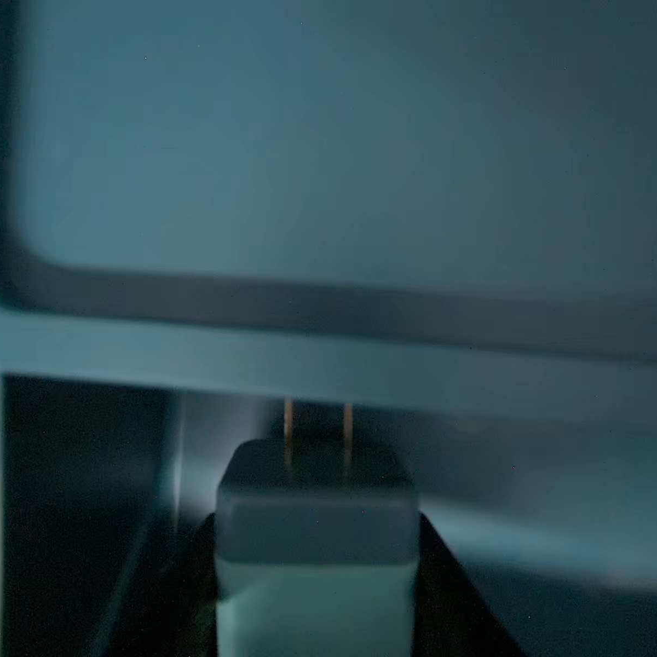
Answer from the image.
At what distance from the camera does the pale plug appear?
Around 6.9cm.
